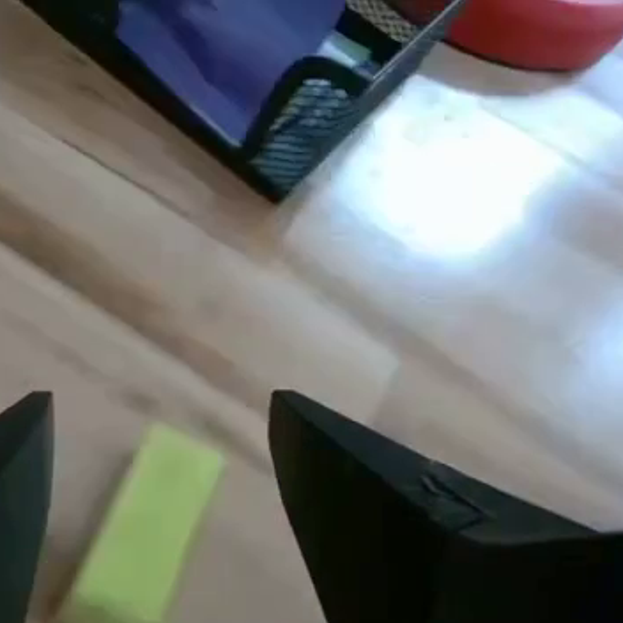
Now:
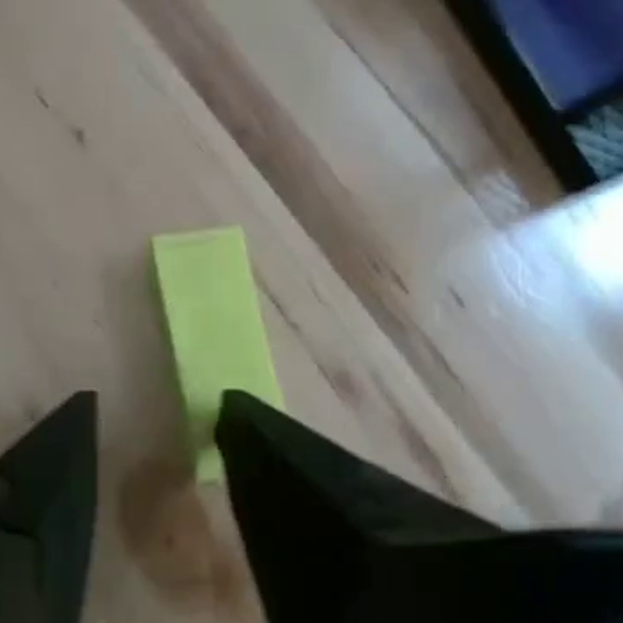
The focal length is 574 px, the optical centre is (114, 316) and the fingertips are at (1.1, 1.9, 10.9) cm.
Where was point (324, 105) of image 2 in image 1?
[77, 202]
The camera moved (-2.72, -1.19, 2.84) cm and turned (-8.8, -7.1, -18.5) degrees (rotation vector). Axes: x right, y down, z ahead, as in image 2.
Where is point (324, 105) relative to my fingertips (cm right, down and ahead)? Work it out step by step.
Same point in image 1: (77, 202)
Lens distortion: small
Corrected for the turn = (77, 202) rotated by (8.8, 7.1, 18.5) degrees = (202, 113)
Disparity in x = 202 - 324 = -122 px
Pixels from centre = 202 - 114 = 88 px
Depth = (focal length * move right - pixels from centre * move ahead) / disparity = (574 * (-2.72) - 88 * 2.84) / (-122) = (-1561.28 - 249.92) / (-122) = -1811.2 / (-122) = 14.8 cm
Right of the camera = (x - centre x) * depth / focal length = (324 - 114) * 14.8 / 574 = 5.4 cm
Down from the camera = (y - centre y) * depth / focal length = (105 - 316) * 14.8 / 574 = -5.4 cm
From the fingertips = (right, down, depth) - fingertips = (5.4, -5.4, 14.8) - (1.1, 1.9, 10.9) = (4.3, -7.3, 3.9) cm
Between the fingers? no
